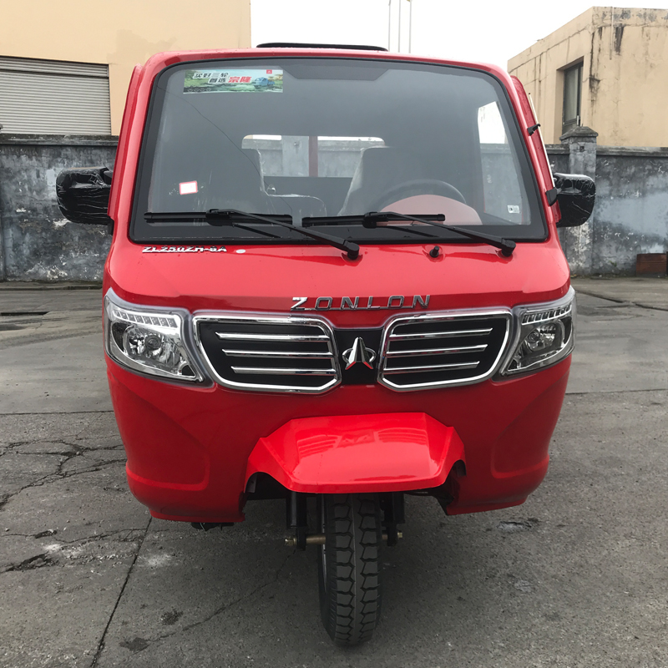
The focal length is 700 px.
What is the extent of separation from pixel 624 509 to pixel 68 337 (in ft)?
22.6

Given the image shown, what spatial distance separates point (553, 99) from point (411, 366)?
23853 millimetres

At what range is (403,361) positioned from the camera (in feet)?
7.57

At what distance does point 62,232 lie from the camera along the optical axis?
46.2 feet

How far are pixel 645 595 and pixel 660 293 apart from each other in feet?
36.1

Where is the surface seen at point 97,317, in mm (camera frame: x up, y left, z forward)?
(237, 3452, 10195)

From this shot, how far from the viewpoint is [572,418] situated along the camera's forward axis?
5.14 meters

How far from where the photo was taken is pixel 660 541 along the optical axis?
3225mm

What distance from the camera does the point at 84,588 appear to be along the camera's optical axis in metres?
2.83

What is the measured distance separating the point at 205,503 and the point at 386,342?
84cm

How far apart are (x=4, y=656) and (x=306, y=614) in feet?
3.46

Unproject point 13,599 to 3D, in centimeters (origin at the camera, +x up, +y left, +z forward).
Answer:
(-104, 126, 274)

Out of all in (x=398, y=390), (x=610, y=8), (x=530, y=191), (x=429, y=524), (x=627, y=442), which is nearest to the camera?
(x=398, y=390)

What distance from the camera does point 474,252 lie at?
2.50 meters

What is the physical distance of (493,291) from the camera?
236 centimetres

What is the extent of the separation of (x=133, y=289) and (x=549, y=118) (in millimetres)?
24329

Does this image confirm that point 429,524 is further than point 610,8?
No

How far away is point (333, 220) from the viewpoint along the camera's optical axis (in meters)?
2.58

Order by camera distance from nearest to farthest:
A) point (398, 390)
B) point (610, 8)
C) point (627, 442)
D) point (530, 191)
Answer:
point (398, 390), point (530, 191), point (627, 442), point (610, 8)

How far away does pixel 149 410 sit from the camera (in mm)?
2334

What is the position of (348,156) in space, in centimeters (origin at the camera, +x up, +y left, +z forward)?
(79, -6, 310)

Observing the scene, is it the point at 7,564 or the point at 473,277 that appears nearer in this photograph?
the point at 473,277
